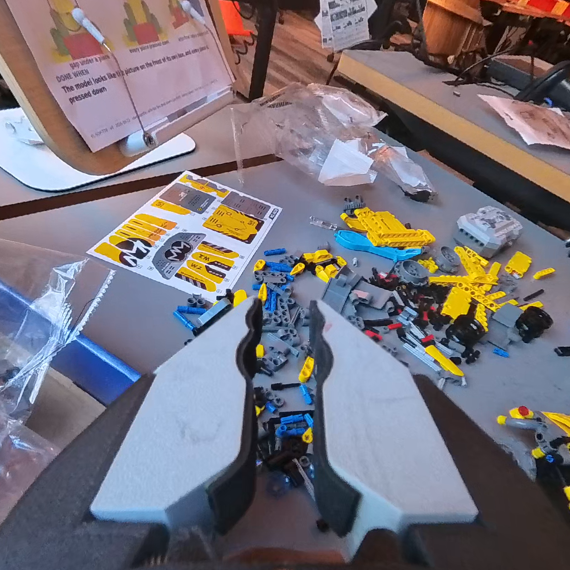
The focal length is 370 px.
Along the viewing direction, how far away is the grey table @ <137, 316>?
29.8 cm
Is the blue box @ <84, 350> further away from the camera than the white stand @ <94, 15>? Write 1 for yes and 0 for no.
0
Is it pixel <230, 10> or pixel <314, 314> that's closer to the camera?
Pixel <314, 314>
How distant is the grey table @ <137, 316> from the sticker sheet @ <180, 240>?
10.9 cm
